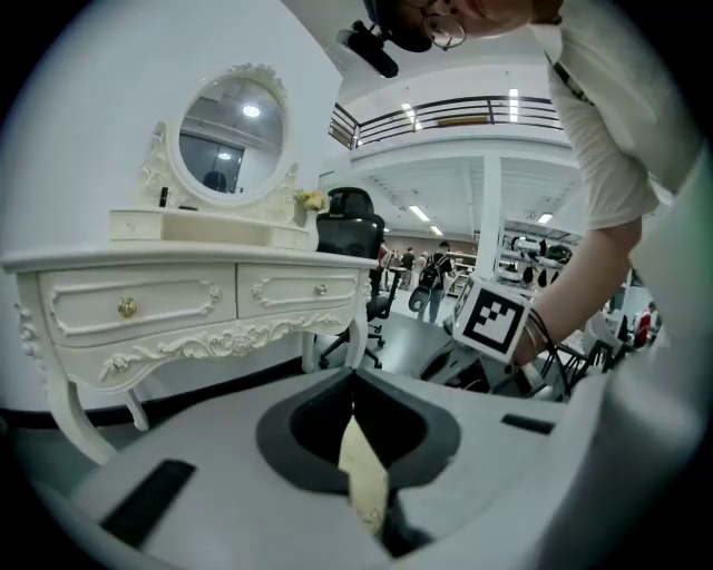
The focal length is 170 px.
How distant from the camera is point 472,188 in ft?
9.243

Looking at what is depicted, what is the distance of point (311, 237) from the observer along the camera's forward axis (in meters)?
0.807

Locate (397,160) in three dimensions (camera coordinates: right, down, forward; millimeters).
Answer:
(684, -2044, 2389)

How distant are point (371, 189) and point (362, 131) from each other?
1348 mm

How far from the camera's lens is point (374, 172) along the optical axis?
2.828m

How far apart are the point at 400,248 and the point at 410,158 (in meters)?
3.311

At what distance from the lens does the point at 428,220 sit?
14.989 feet

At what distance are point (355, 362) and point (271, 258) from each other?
22.78 inches

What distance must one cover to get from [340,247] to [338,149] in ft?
9.538

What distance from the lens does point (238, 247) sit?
274mm

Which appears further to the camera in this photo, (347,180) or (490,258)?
(347,180)

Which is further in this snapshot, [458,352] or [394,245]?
[394,245]

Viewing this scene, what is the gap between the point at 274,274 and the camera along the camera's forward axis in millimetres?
354

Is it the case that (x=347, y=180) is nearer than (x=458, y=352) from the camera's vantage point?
No

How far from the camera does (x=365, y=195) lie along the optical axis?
875 millimetres

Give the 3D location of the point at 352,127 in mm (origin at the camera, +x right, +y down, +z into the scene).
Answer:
(-71, -3408, 2880)

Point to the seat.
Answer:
(363,473)

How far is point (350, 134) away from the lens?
9.563ft
